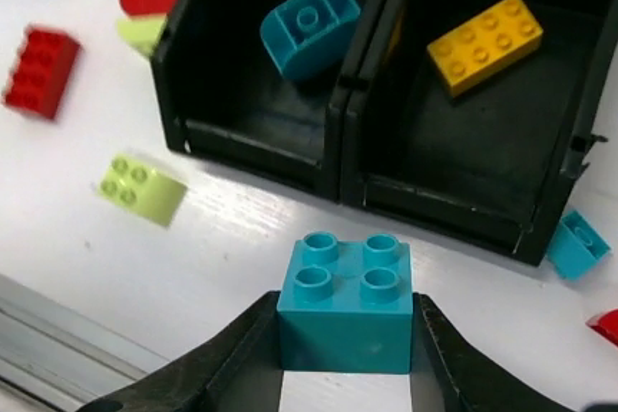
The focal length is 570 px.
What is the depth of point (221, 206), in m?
0.38
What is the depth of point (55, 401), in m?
0.39
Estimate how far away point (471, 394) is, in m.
0.08
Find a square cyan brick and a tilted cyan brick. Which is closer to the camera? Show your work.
Square cyan brick: at (346, 286), depth ~ 13.7 cm
Tilted cyan brick: at (311, 25), depth ~ 33.9 cm
Comparison: 13.7 < 33.9
Answer: square cyan brick
